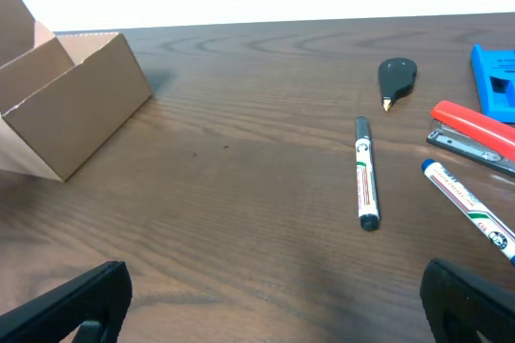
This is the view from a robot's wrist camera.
The arm's lateral step to align the jaws with the black-capped marker @ (x=365, y=174) is 3.2 in right.
For the jaws to reach the blue case @ (x=511, y=85), they need to travel 9.5 in right, 0.8 in up and 9.8 in forward.
The gripper's remaining advance to be level with the black-capped marker @ (x=365, y=174) is 7.0 in.
